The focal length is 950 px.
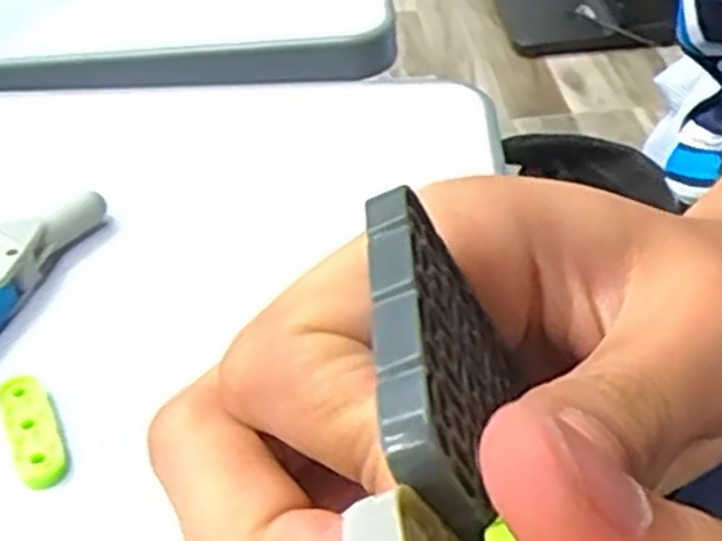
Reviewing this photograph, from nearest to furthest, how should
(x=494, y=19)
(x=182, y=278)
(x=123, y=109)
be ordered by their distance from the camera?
(x=123, y=109) < (x=182, y=278) < (x=494, y=19)

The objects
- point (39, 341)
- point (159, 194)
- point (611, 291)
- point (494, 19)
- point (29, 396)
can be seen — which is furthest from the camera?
point (494, 19)

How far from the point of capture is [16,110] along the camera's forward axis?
403 mm

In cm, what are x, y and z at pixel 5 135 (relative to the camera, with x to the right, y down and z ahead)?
(-15.5, -5.9, 42.1)

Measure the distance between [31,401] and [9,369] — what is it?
0.033 metres

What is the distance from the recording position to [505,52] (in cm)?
167.1

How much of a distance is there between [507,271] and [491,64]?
156.5 cm

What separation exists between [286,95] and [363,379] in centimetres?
28.7

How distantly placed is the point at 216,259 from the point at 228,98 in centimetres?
12.9

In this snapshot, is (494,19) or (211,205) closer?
(211,205)

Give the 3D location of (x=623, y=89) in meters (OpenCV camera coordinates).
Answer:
(0.431, -0.298, 1.540)

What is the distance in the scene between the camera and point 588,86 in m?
1.574

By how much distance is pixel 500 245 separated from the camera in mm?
149

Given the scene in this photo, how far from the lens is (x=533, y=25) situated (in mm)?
1676

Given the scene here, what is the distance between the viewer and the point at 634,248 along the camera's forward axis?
158 millimetres

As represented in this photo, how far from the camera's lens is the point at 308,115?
16.30 inches

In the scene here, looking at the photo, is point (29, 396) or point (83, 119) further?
point (83, 119)

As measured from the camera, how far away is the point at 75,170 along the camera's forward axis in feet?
1.468

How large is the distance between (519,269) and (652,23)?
1.484 metres

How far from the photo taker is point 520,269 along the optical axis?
0.494 feet

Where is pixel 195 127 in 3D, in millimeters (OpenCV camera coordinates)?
(-73, -63, 421)

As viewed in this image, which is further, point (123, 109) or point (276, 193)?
point (276, 193)

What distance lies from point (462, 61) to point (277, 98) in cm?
138.5
